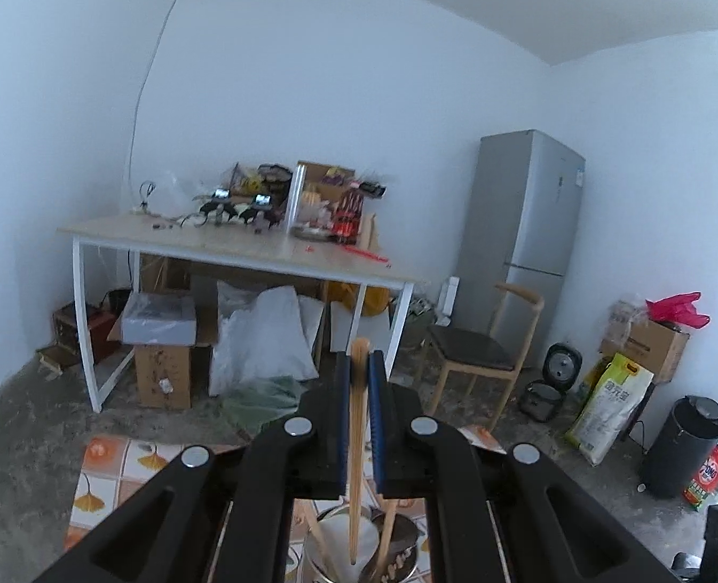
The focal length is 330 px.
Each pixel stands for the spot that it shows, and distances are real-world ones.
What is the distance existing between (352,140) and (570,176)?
59.38 inches

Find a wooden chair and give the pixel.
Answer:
(476, 352)

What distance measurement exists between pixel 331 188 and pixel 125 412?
152.2 cm

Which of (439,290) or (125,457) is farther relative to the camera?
(439,290)

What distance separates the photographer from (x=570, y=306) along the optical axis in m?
1.998

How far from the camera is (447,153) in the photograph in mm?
2176

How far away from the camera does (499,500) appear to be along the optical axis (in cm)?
6.3

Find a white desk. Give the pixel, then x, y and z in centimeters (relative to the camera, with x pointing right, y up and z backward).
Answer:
(247,251), at (-32.1, 11.4, -90.3)

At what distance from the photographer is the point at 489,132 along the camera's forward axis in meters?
2.193

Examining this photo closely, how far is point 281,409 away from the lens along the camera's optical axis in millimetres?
1024

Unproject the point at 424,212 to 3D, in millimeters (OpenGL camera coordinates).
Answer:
(467, 558, -2254)

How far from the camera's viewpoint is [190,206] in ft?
3.834

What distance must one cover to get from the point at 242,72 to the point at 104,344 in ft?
6.131

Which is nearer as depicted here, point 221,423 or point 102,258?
point 221,423

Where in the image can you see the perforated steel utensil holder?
(354, 574)

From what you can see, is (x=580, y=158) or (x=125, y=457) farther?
(x=580, y=158)

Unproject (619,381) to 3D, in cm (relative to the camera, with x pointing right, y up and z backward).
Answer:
(129.2, -45.4, -120.3)

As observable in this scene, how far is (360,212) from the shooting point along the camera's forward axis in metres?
1.385

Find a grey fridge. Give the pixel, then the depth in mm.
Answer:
[525, 224], 1799 mm

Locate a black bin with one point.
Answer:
(685, 448)

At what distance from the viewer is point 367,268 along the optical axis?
100.3 cm

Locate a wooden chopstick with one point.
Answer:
(356, 438)

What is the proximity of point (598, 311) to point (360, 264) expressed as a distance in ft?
5.749
